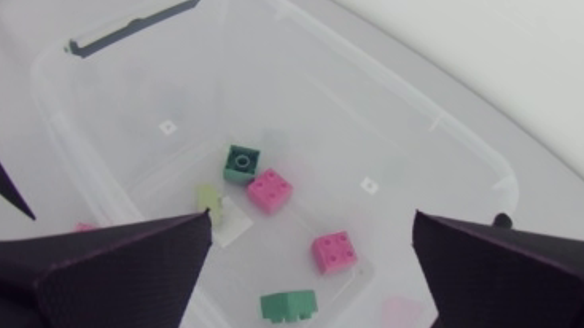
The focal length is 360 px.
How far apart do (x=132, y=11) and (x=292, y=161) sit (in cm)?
19.9

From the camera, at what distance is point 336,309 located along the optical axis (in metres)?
0.308

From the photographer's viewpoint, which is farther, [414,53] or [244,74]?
[414,53]

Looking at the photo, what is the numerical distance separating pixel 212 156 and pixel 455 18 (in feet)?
1.297

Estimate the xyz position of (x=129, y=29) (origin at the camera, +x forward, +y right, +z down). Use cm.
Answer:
(24.2, -12.5, -9.9)

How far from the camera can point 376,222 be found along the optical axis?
363 millimetres

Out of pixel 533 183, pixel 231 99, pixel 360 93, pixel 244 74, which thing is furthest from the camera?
pixel 533 183

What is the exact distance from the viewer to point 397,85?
0.740 ft

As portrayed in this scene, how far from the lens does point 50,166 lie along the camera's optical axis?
33.9 centimetres

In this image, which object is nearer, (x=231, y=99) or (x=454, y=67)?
(x=231, y=99)

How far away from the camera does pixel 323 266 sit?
0.313 metres

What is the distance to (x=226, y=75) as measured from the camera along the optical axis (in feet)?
1.104

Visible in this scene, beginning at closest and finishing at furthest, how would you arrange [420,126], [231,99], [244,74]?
[420,126]
[244,74]
[231,99]

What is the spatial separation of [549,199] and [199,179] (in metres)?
0.453

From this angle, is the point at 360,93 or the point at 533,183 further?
the point at 533,183

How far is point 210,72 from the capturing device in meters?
0.332

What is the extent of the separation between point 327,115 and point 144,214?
199mm

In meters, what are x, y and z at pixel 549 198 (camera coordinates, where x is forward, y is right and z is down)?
(0.410, 0.355, 0.057)

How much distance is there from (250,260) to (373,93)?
7.34 inches

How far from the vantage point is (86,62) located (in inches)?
9.08

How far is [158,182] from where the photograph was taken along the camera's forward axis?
35.3 cm

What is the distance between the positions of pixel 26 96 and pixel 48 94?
30.1cm

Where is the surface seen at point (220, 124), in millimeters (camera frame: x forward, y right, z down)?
(394, -79, -42)
